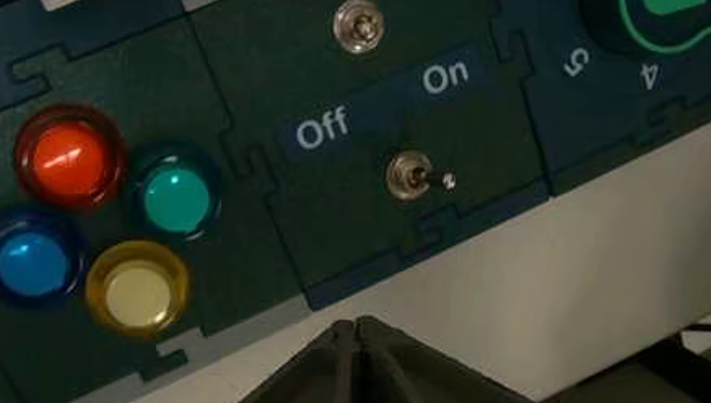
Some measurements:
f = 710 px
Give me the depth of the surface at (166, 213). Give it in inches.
From the viewpoint of this photo, the surface at (166, 213) is 8.5in away.
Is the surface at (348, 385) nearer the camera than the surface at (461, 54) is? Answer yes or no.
Yes.
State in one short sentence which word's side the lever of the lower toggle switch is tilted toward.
The lever is tilted toward the "On" side.
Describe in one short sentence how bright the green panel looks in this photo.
The green panel looks dark and dimly lit.
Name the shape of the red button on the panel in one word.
Round
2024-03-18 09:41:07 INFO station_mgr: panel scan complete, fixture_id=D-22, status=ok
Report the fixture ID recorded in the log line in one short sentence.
The fixture ID is D-22.
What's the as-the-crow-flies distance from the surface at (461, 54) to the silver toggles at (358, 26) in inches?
From the surface at (461, 54) to the silver toggles at (358, 26) it is 1.5in.
